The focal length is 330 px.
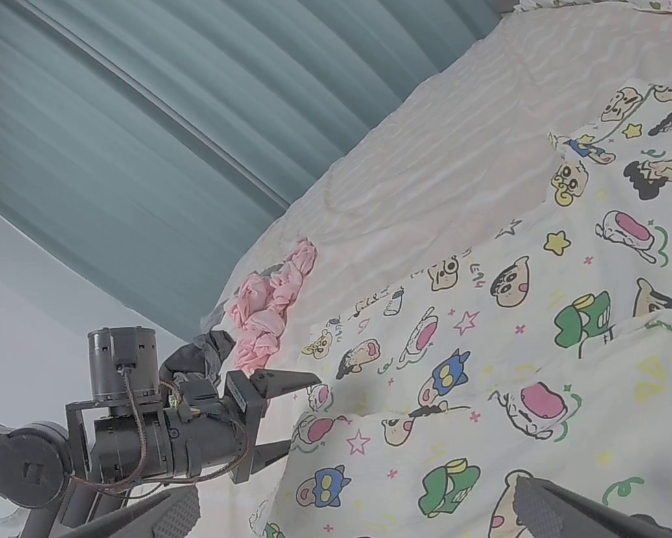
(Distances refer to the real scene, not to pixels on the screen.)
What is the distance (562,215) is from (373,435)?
0.260m

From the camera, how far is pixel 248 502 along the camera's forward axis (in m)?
0.359

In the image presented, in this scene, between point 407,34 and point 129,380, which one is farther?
point 407,34

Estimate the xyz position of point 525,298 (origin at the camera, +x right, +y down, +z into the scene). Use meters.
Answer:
(0.153, 0.020, 0.249)

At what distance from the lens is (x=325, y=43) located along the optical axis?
4.238ft

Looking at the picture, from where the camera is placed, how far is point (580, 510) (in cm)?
5.2

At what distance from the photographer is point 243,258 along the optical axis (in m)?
1.650

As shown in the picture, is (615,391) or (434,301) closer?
(615,391)

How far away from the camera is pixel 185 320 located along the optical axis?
2.467 metres

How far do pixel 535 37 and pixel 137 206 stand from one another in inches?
81.61

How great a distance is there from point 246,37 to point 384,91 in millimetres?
636

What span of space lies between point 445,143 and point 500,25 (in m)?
0.695

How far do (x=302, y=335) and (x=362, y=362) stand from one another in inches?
7.79

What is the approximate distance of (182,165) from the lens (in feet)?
5.554

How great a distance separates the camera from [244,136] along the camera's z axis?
1580 millimetres

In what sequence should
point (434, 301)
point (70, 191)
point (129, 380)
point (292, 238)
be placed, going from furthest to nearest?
1. point (70, 191)
2. point (292, 238)
3. point (434, 301)
4. point (129, 380)

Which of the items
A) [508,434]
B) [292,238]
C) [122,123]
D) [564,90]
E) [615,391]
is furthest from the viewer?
[122,123]

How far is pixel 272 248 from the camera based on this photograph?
120.1 centimetres

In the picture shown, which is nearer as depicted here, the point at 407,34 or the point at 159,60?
the point at 407,34

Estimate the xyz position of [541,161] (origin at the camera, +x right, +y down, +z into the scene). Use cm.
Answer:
(23.1, -12.8, 34.3)

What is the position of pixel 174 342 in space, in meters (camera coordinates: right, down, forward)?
(-1.336, 0.570, 2.563)

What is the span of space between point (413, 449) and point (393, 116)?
1.117 metres

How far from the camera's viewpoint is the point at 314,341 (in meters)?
0.465
